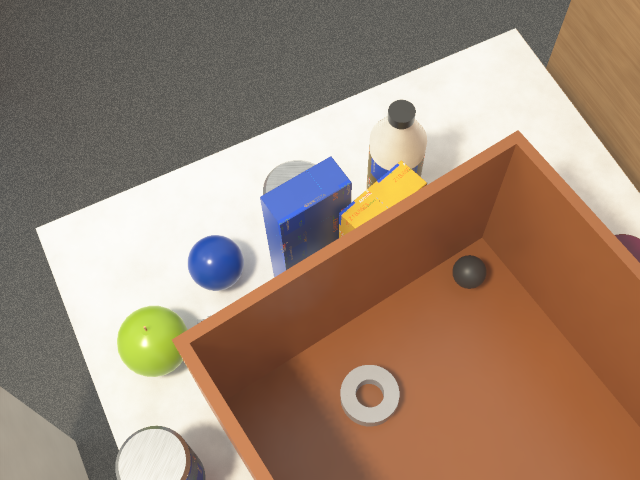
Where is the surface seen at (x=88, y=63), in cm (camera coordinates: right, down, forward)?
(-63.2, -48.2, 224.8)

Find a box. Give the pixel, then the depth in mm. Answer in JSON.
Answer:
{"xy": [305, 213], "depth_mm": 821}

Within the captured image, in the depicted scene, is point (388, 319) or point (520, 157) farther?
point (388, 319)

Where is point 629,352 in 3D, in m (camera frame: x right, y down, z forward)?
(0.318, 0.116, 0.847)

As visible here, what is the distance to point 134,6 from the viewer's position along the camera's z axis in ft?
7.649

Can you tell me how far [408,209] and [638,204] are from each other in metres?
0.400

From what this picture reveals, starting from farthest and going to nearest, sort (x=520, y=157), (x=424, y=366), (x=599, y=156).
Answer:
1. (x=599, y=156)
2. (x=424, y=366)
3. (x=520, y=157)

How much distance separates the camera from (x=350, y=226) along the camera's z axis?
0.856 meters

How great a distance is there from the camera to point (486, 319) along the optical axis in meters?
0.974

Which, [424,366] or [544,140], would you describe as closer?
[424,366]

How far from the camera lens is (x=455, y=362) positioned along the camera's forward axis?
952 mm

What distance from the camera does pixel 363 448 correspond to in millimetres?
912

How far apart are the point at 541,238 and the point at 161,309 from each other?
0.425m

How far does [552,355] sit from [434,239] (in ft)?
0.653

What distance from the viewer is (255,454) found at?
0.697 meters

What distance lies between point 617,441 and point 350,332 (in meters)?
0.320

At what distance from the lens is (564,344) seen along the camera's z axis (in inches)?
37.74

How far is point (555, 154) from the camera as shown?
3.519 feet
